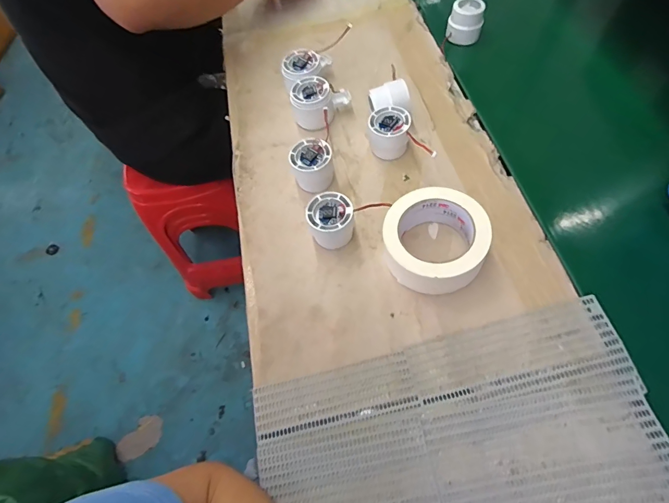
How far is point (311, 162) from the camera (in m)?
0.47
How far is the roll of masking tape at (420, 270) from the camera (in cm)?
42.4
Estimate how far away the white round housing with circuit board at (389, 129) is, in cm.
51.2
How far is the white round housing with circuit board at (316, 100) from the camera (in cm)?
55.0
